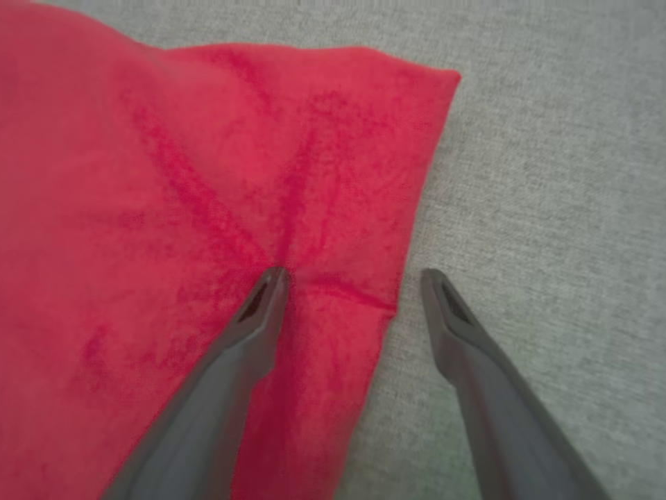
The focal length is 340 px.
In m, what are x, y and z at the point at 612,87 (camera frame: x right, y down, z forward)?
(0.094, -0.055, 0.111)

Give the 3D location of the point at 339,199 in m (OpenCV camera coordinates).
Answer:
(0.002, -0.015, 0.100)

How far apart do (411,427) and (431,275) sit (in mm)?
42

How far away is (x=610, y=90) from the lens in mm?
110

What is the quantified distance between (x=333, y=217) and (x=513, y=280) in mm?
55

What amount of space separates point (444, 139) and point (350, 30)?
0.061 m

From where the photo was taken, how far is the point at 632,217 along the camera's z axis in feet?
0.322

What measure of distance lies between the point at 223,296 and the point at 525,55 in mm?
133

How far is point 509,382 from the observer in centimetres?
6.6

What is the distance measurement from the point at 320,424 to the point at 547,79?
133mm

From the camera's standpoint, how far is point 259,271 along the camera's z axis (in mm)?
107

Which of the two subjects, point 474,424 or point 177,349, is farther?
point 177,349

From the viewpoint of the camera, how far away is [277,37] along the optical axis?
137 millimetres

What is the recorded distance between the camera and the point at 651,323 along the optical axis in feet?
0.296

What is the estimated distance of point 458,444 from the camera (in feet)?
0.297

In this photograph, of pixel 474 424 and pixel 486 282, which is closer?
pixel 474 424

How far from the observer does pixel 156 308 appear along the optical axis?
0.338ft

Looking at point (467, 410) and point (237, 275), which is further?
point (237, 275)

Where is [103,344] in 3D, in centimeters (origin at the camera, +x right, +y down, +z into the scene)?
(-6.8, 2.8, 10.2)

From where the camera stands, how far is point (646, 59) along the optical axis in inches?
4.44
